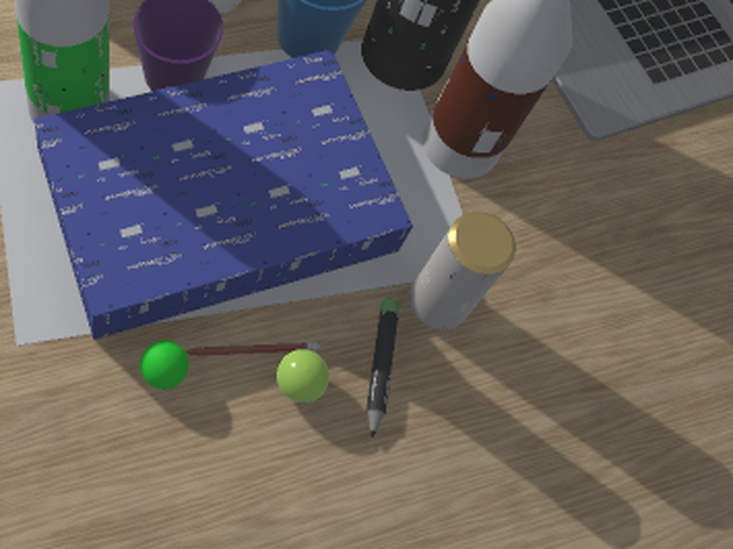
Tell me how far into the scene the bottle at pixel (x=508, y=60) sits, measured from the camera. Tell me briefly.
33.3 inches or so.
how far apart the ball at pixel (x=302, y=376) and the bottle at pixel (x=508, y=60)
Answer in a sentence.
It comes to 11.8 inches.
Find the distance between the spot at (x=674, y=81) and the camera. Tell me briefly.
Depth: 43.3 inches.
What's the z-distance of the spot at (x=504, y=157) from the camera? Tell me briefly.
Close to 40.8 inches.
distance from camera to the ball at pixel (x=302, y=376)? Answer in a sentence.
The ball at pixel (x=302, y=376) sits about 34.0 inches away.
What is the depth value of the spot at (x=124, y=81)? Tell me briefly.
Maybe 38.6 inches.
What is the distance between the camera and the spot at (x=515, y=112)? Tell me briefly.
Close to 35.9 inches.
